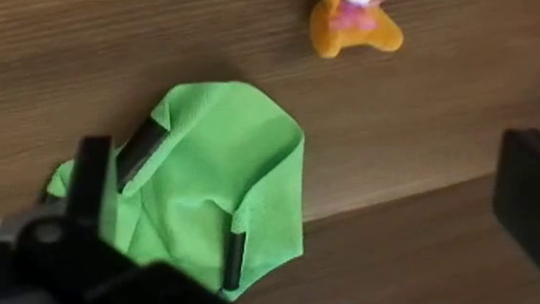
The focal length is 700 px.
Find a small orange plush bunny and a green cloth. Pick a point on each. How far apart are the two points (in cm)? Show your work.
Small orange plush bunny: at (350, 21), depth ≈ 39.8 cm
Green cloth: at (213, 188), depth ≈ 43.6 cm
Offset across the image ≈ 12.5 cm
Depth offset = 43.6 − 39.8 = 3.8 cm
Distance = √(offset across the image² + depth offset²) = √(12.5² + 3.8²) = 13.1 cm
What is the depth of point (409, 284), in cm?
50.4
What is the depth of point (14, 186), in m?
0.440
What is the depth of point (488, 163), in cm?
48.2
